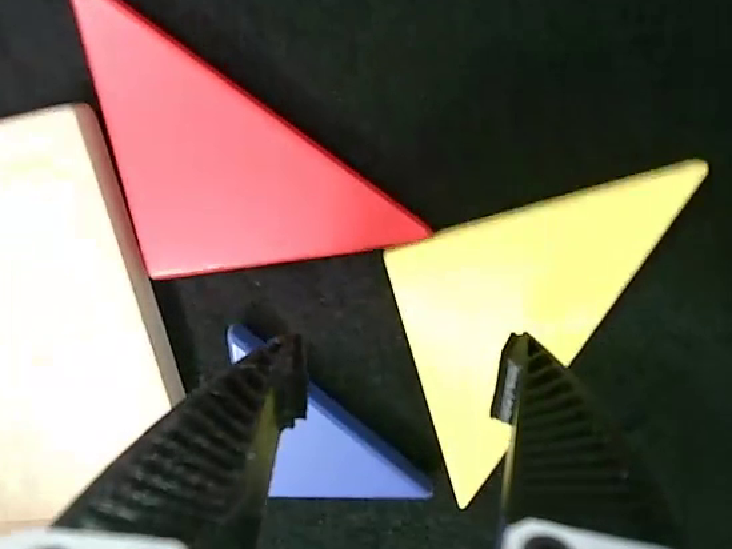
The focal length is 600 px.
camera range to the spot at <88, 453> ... 17.3 cm
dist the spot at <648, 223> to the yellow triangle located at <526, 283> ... 3.0 cm
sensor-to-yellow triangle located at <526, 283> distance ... 14.6 cm
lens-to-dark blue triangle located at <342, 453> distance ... 15.7 cm
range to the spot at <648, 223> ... 14.0 cm
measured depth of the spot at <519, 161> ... 13.9 cm
